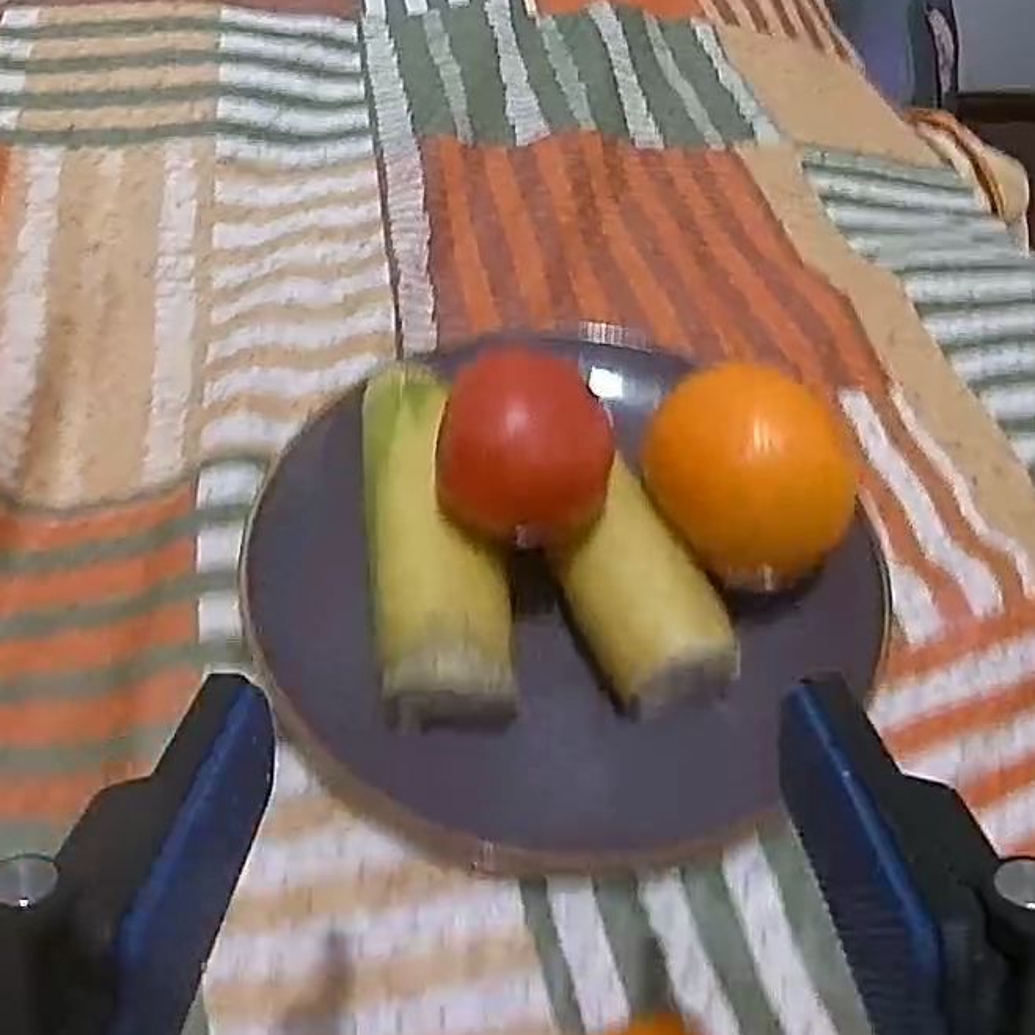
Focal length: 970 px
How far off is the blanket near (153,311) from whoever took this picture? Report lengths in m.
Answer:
0.373m.
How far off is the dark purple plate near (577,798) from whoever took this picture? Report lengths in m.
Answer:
0.242m.
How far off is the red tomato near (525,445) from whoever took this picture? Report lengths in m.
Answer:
0.245m.
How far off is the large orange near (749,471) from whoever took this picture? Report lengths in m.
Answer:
0.262m.
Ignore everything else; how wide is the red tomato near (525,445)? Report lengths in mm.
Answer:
45mm.
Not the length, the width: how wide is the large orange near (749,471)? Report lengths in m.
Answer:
0.059m.
